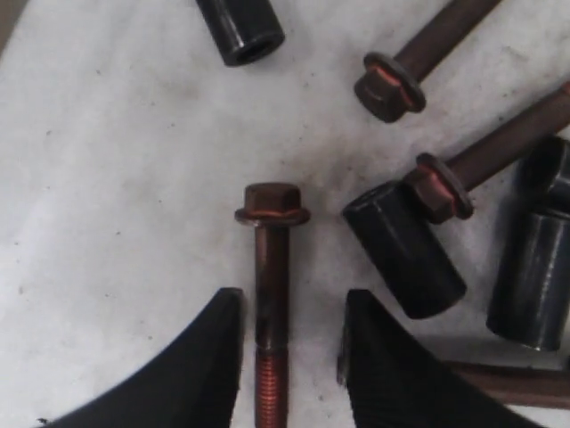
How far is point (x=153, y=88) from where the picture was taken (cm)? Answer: 12.4cm
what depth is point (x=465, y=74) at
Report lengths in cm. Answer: 11.9cm
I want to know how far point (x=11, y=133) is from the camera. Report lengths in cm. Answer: 12.8cm
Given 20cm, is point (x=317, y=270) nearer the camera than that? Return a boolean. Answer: true
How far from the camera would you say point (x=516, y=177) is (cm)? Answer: 12.0cm
